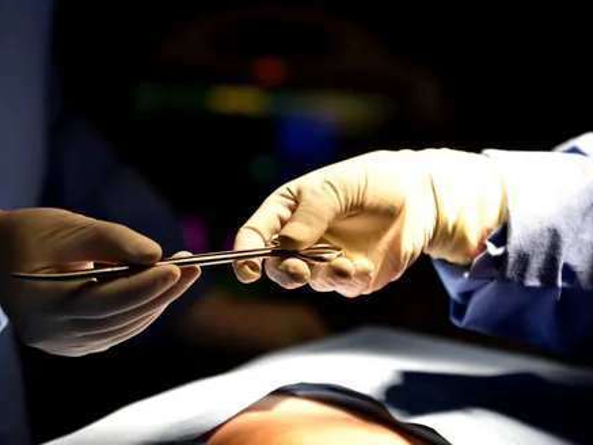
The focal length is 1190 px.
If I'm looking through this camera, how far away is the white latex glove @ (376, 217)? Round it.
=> Approx. 74 centimetres.
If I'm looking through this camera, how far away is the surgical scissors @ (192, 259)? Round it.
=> Approx. 63 centimetres.
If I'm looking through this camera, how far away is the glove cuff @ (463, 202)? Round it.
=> Approx. 77 centimetres.
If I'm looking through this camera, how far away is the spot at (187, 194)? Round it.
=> Approx. 75 centimetres.
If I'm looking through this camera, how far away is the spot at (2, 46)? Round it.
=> Approx. 70 centimetres.
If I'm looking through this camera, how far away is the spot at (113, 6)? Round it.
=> Approx. 73 centimetres.
